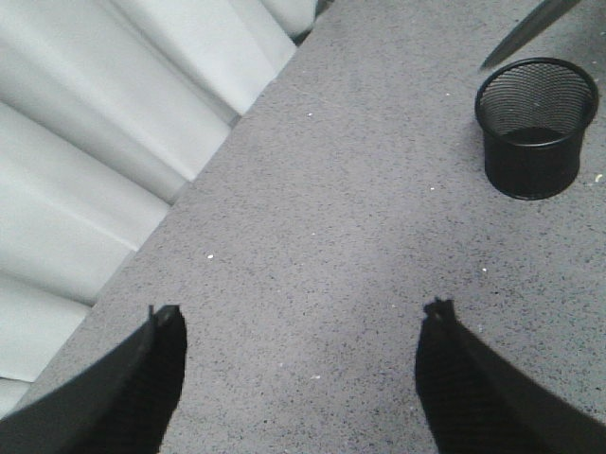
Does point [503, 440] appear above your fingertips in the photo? no
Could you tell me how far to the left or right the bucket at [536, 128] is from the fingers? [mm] 232 mm to the right
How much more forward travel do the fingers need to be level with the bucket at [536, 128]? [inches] around 14.0 in
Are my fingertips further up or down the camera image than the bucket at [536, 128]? down
